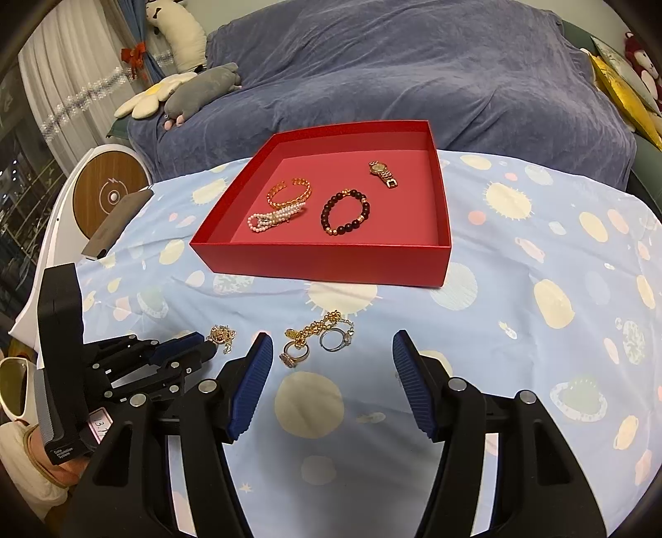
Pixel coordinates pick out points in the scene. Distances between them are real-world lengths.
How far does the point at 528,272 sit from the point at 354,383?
0.18 meters

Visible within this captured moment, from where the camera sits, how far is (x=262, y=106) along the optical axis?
74.3 centimetres

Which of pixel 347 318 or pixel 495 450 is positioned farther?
pixel 347 318

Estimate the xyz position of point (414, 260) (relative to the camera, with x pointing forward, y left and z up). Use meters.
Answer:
(0.175, -0.059, 0.006)

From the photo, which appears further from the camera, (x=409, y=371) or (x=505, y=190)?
(x=505, y=190)

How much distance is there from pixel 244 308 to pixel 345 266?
102 millimetres

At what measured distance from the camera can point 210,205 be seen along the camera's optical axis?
35.3 cm

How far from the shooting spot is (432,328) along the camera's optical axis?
0.594ft

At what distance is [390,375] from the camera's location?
16.7cm

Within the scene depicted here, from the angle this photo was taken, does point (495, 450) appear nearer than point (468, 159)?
Yes

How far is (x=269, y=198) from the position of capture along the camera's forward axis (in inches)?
12.42

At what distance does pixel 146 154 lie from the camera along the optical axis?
36.30 inches

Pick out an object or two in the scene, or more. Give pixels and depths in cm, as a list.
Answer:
- watch (382, 173): 29.2 cm

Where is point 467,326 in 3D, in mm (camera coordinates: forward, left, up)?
(175, -106, -45)

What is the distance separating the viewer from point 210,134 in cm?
82.0

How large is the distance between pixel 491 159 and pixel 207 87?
1.23 metres

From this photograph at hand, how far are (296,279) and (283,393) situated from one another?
0.10m

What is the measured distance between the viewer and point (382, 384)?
16.4 centimetres
